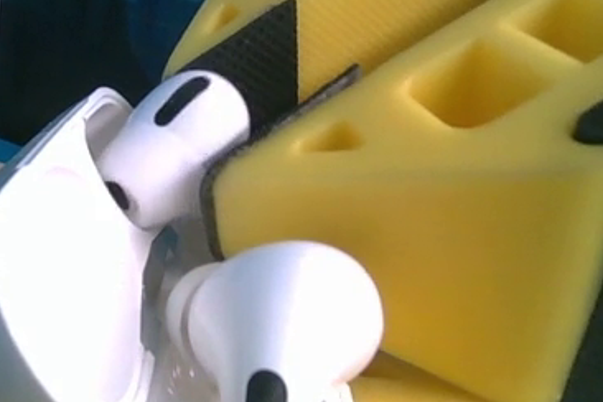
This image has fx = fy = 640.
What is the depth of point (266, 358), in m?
0.055
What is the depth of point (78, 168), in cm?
6.6
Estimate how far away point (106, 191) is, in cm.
6.8
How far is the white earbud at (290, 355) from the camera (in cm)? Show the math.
Real size ~ 1.7 cm
Opposite edges: (215, 383), (382, 323)
Size in pixels = sqrt((382 - 215)**2 + (383 - 323)**2) = 177 px
Depth = focal length * real size / size in pixels = 640 * 1.7 / 177 = 6.1 cm
